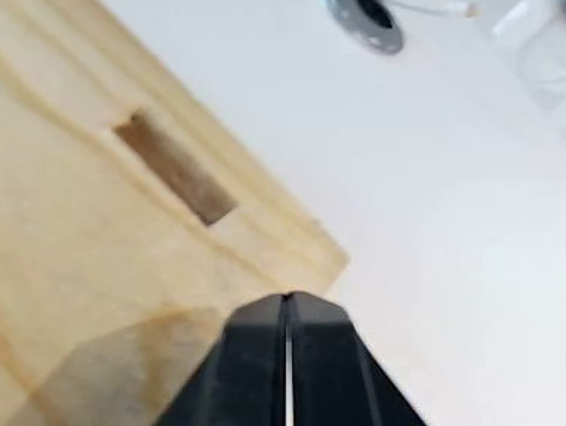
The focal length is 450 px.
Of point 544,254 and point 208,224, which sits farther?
point 544,254

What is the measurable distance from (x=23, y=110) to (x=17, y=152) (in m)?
0.01

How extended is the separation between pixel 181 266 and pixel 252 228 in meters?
0.03

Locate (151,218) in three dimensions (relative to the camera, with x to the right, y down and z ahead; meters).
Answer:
(-0.034, 0.001, 0.119)

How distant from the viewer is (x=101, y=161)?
12.1cm

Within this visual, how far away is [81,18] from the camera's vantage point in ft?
0.48

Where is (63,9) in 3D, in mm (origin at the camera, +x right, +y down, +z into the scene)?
(-65, -59, 145)

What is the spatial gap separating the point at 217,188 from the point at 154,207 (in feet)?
0.07

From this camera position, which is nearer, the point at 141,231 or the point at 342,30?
the point at 141,231

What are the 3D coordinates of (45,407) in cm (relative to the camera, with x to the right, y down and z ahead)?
(-4.8, 3.9, 8.5)

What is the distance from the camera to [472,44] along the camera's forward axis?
353 mm

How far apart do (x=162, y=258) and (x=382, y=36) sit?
0.21m

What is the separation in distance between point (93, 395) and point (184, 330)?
0.03 meters

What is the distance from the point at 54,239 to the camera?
10.4 centimetres

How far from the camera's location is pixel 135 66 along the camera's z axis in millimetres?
148

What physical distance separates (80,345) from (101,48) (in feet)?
0.30

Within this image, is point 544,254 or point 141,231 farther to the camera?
point 544,254

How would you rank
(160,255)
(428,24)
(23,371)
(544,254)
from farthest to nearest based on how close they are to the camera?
(428,24), (544,254), (160,255), (23,371)

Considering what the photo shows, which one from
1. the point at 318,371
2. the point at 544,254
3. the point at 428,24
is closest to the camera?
the point at 318,371

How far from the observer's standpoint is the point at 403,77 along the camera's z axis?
0.27 metres

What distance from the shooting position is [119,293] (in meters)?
0.10

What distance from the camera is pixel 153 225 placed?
118 millimetres

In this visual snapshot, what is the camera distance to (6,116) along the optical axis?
115 millimetres
